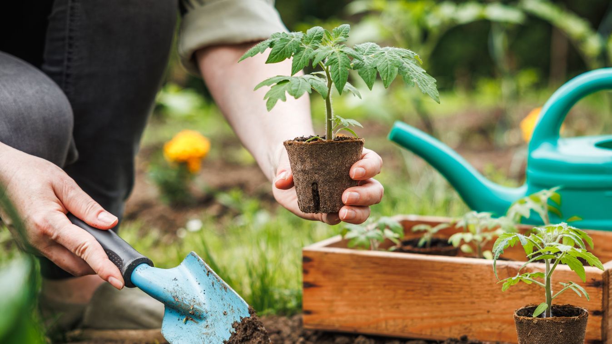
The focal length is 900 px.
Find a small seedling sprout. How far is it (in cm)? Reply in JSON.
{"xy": [335, 68], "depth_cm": 67.9}
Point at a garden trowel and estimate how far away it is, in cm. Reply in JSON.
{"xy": [178, 291], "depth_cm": 76.8}
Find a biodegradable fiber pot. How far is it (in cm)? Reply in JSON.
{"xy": [322, 171], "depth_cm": 73.6}
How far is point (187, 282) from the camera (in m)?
0.78
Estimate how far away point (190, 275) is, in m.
0.79
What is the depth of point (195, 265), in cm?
78.9
